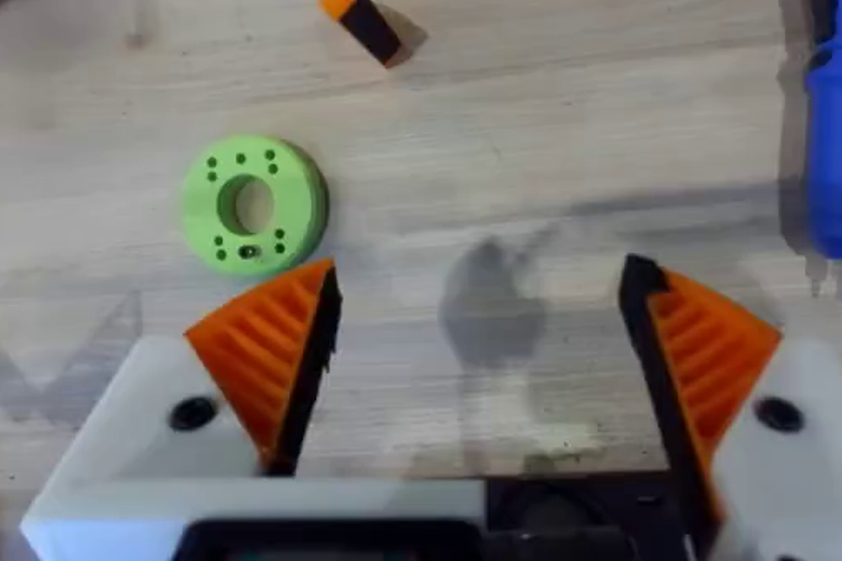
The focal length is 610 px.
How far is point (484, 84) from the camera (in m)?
0.374
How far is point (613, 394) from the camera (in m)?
0.367
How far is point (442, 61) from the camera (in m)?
0.377
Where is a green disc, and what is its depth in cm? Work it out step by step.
Location: (241, 159)
Opposite edges: (183, 205), (327, 205)
Size in pixels = 327 - 183 = 144 px
Actual size ≈ 9.0 cm
Depth = focal length × actual size / size in pixels = 610 × 9.0 / 144 = 38.1 cm
